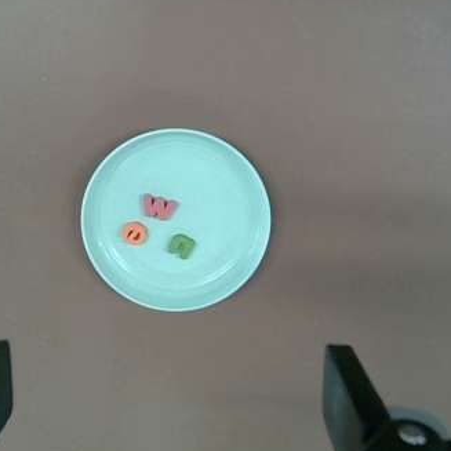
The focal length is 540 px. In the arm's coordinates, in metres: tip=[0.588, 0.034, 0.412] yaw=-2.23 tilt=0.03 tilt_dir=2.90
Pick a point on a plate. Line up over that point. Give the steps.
Plate: pixel (184, 184)
Spot straight below the gripper: (188, 163)
Offset right in the picture ≈ -0.005 m
Offset up in the picture ≈ -0.023 m
Picture right, in the arm's axes = (cos(yaw), sin(yaw)) = (cos(-2.23), sin(-2.23)) = (-0.612, -0.790)
Picture up, in the arm's axes = (-sin(yaw), cos(yaw)) = (0.790, -0.612)
Move = offset right * picture right + offset up * picture up = -0.005 * (-0.612, -0.790) + (-0.023) * (0.790, -0.612) = (-0.015, 0.018) m
Goal = tip + move = (0.588, 0.034) + (-0.015, 0.018) = (0.573, 0.052) m
Length of the move = sqrt((-0.015)^2 + 0.018^2) = 0.023 m
Lined up already (within 0.02 m)? 0.023 >= 0.02, so no
